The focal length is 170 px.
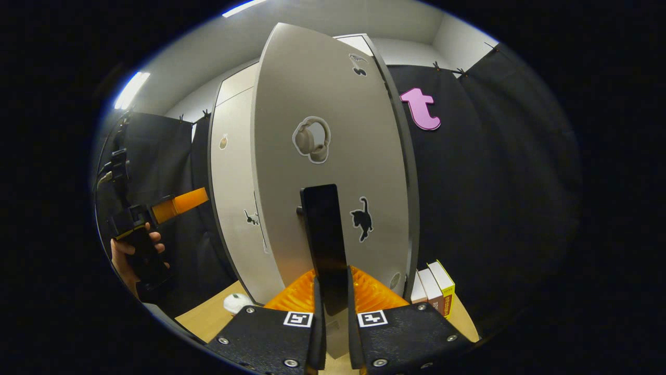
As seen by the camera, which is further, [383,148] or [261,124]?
[383,148]

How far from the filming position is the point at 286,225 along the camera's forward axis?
136 mm

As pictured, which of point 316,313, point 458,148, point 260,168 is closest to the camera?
point 316,313

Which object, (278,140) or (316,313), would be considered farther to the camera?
(278,140)

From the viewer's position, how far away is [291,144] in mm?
144

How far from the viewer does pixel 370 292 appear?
0.092 m

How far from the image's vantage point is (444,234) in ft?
2.221

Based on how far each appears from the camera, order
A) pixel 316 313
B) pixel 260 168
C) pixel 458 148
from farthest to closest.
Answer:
pixel 458 148 > pixel 260 168 > pixel 316 313

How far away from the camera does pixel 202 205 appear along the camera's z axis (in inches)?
26.92

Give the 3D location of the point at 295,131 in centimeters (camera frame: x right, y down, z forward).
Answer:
(-3.7, -6.5, 14.7)

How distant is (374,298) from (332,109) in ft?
0.704

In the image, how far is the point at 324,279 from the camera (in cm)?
11.9

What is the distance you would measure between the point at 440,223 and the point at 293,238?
0.788 metres

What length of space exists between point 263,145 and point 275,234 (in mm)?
86

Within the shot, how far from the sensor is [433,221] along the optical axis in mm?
689

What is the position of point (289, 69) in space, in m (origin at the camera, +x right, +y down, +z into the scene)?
(-0.053, -0.163, 0.139)

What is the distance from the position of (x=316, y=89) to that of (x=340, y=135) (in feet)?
0.238

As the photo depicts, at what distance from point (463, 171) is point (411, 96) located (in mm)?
504

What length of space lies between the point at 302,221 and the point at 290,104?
131 millimetres

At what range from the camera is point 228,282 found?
735 mm

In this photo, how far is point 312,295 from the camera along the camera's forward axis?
93 mm

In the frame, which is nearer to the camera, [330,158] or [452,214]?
[330,158]

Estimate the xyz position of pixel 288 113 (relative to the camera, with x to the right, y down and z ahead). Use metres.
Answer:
(-0.044, -0.086, 0.142)
